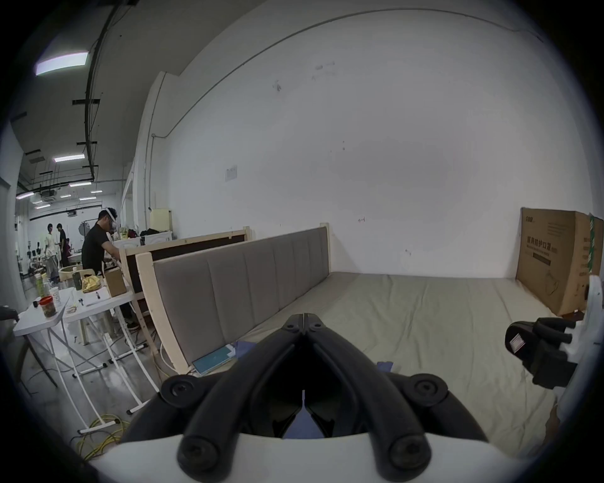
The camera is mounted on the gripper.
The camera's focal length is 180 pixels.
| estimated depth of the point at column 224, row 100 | 1.8 metres |
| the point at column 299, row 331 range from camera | 0.1 metres |
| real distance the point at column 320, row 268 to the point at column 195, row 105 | 3.4 metres |
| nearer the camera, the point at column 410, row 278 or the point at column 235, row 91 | The point at column 410, row 278 |
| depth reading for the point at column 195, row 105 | 2.2 metres |
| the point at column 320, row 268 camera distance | 1.2 metres |
